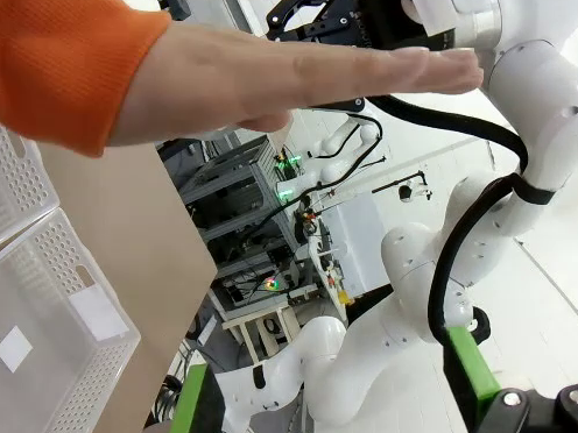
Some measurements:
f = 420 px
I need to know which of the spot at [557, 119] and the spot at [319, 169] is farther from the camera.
The spot at [319, 169]
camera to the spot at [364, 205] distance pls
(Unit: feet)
8.0 feet
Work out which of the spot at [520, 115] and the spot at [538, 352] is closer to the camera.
The spot at [520, 115]
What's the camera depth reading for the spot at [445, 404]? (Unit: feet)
8.8 feet
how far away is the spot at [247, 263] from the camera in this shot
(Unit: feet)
8.9 feet
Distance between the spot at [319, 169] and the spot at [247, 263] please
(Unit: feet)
2.5 feet
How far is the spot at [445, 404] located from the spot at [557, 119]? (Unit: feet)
9.5 feet
